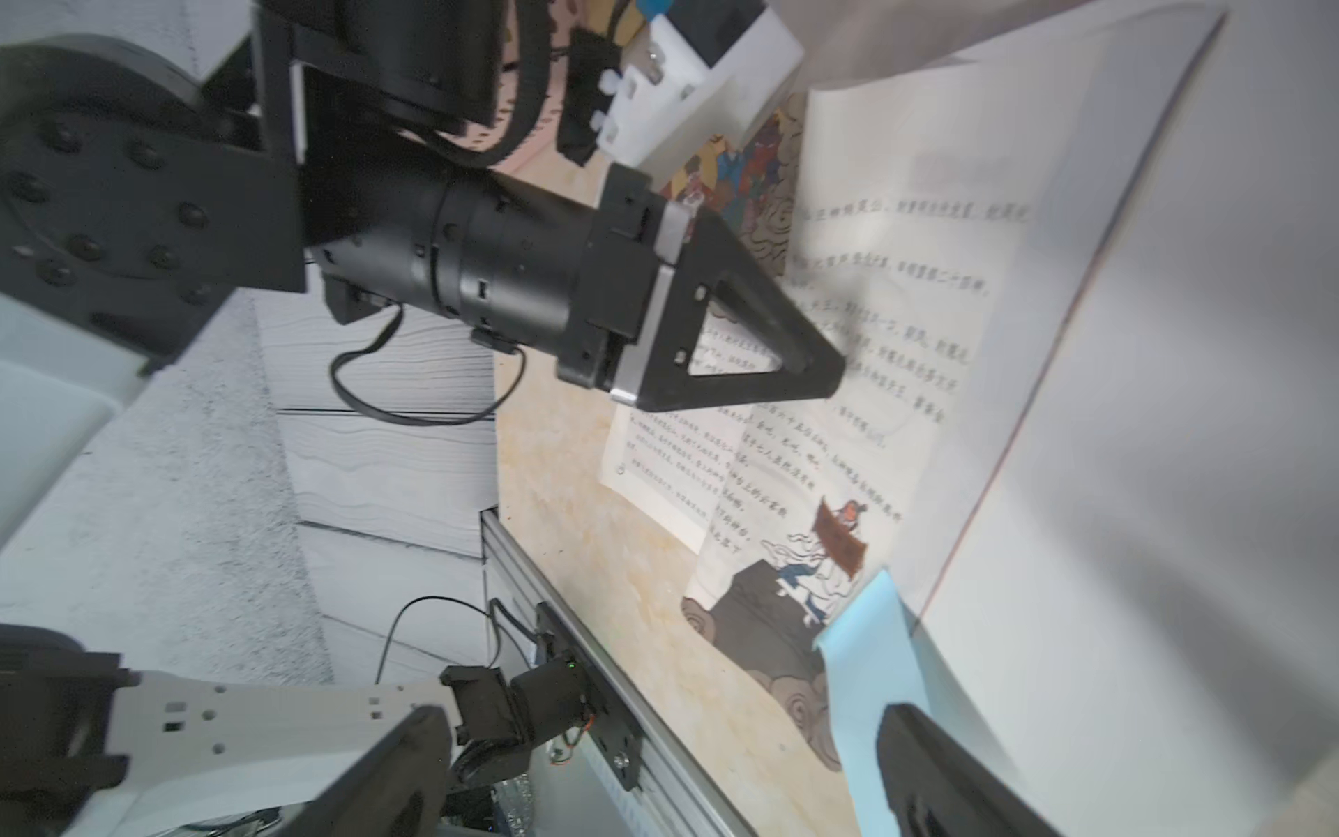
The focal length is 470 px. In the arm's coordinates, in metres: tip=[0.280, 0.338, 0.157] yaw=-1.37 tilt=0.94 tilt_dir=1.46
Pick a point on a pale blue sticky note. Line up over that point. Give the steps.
Pale blue sticky note: at (876, 678)
Going straight down, the gripper lands at: (955, 535)
Error right in the image ≈ -0.018 m
Error up in the image ≈ -0.063 m
Image right, in the arm's axes = (cos(yaw), sin(yaw)) = (cos(-1.37), sin(-1.37)) = (0.199, -0.980)
Image up, in the arm's axes = (-sin(yaw), cos(yaw)) = (0.980, 0.199)
Move = error right × image right + error up × image up = -0.018 × (0.199, -0.980) + (-0.063) × (0.980, 0.199) = (-0.065, 0.005) m
Goal = tip + move = (0.280, 0.338) + (-0.065, 0.005) = (0.215, 0.343) m
Length of the move = √((-0.065)² + 0.005²) = 0.065 m
Already lined up (within 0.02 m)? 0.065 ≥ 0.02, so no
